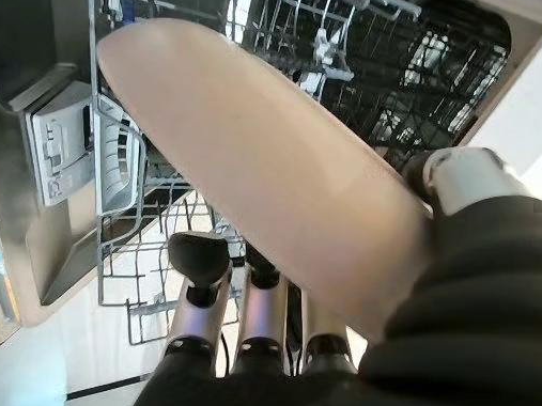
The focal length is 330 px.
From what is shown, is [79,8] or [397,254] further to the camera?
[79,8]

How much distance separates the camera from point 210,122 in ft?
0.27

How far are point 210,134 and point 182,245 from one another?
1.34 inches

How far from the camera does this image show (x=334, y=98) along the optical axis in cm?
44.0

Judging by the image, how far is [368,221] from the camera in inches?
3.11

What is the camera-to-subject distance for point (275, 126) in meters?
0.08

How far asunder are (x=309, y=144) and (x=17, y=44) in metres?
0.34

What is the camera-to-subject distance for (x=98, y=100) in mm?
326

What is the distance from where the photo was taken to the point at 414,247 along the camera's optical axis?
0.08 meters

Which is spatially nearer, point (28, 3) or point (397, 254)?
point (397, 254)

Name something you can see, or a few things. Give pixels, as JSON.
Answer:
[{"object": "wire dishwasher rack", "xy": [380, 58]}]

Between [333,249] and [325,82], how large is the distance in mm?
401

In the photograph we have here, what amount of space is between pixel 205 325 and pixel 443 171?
8.4 cm

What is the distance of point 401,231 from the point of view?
0.08 meters

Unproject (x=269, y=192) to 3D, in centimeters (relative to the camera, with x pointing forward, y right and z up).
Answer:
(7.9, 0.0, 0.2)

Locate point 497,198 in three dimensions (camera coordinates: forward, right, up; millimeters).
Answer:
(64, 46, 1)

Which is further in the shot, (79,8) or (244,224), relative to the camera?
(79,8)

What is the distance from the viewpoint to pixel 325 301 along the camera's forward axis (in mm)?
80
